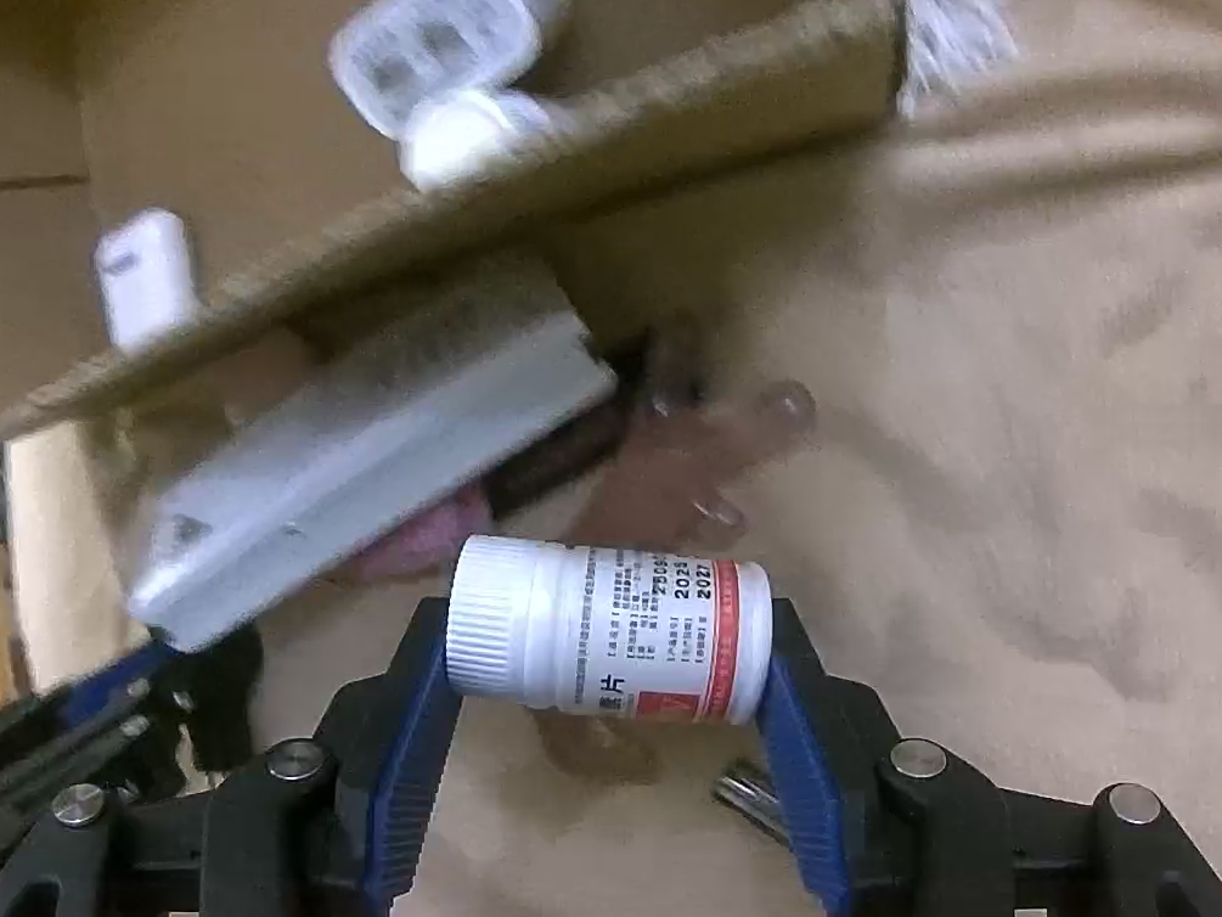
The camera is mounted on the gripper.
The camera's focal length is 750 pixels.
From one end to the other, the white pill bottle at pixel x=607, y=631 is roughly 1.8 inches.
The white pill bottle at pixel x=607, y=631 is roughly 1.0 inches across.
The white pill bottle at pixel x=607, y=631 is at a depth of 4.0 inches.
